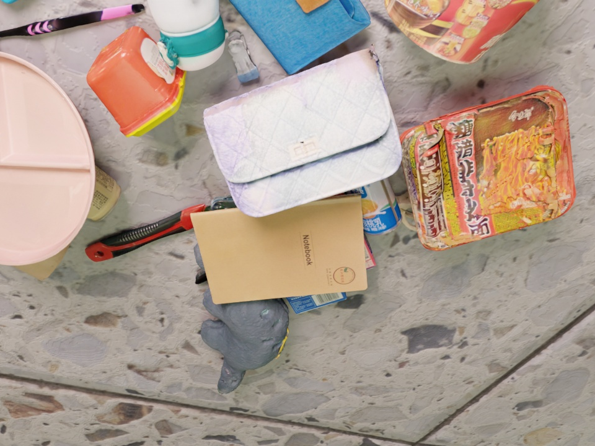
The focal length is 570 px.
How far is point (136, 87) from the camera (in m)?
0.536
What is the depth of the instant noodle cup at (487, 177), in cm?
66.8
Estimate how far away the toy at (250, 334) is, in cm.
86.6
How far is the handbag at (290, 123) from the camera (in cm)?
60.9
